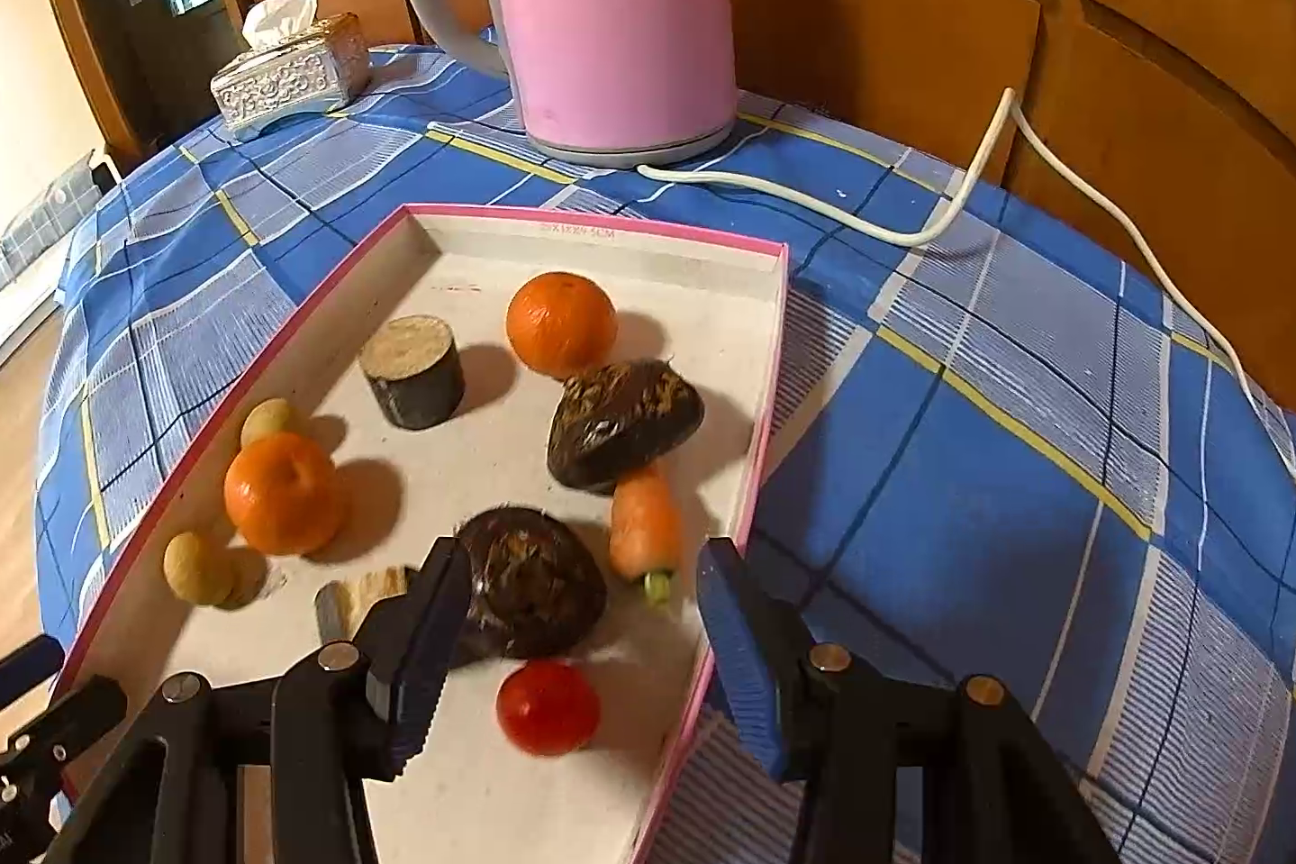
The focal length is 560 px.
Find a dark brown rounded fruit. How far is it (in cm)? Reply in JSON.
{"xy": [537, 580], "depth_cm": 13.5}
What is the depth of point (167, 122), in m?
2.710
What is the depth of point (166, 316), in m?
0.291
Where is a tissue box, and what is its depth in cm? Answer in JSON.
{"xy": [294, 67], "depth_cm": 46.3}
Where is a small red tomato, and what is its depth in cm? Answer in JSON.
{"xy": [548, 706], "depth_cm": 11.5}
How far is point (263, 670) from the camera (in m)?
0.143
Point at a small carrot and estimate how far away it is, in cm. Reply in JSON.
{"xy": [645, 526], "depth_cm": 14.6}
